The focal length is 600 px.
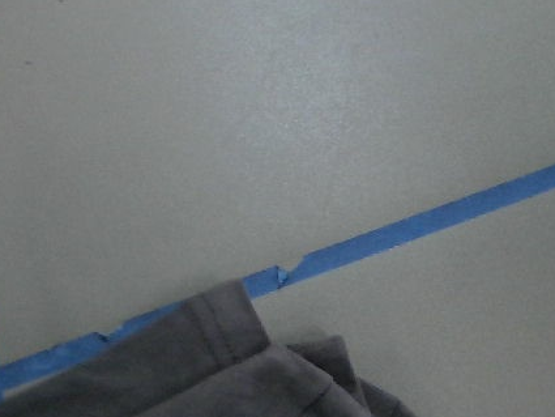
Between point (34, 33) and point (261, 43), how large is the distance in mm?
121

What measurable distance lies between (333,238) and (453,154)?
6.8 centimetres

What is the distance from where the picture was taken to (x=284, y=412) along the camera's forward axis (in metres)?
0.23

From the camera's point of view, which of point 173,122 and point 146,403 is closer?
point 146,403

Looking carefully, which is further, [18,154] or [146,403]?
[18,154]

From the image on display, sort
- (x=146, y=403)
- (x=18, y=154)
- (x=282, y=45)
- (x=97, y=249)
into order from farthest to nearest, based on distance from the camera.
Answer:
(x=282, y=45)
(x=18, y=154)
(x=97, y=249)
(x=146, y=403)

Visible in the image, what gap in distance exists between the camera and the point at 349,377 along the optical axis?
0.23 m

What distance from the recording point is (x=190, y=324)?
242mm

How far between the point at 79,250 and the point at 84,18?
13.2 cm

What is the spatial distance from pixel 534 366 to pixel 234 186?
140mm

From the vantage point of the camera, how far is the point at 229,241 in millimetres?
260

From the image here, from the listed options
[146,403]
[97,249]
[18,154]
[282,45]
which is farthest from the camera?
[282,45]

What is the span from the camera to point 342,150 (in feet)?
0.91

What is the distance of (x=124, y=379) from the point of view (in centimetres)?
23.3

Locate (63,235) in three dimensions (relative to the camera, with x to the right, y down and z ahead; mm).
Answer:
(-95, 12, 262)

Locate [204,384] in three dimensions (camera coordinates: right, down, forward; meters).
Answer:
(-0.028, 0.067, 0.231)

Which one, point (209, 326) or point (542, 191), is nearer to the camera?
point (209, 326)

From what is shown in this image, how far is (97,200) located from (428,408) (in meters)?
0.16

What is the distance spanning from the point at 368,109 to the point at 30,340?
0.596 feet

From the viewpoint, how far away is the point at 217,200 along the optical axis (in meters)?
0.27

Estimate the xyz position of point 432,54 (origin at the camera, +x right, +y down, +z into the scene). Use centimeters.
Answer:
(7.6, -7.5, 29.9)

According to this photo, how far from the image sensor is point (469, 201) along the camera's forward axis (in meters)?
0.27

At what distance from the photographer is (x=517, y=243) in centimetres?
25.9
